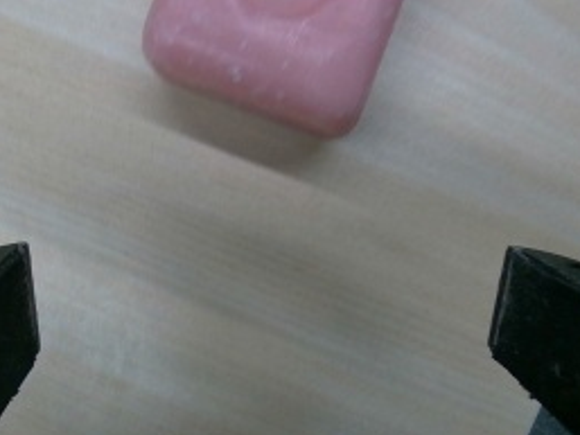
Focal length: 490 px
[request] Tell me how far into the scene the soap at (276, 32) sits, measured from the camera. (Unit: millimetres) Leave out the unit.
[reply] 107
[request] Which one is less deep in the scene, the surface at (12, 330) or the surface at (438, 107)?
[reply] surface at (12, 330)
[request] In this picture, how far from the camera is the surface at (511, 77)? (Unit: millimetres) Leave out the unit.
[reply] 142
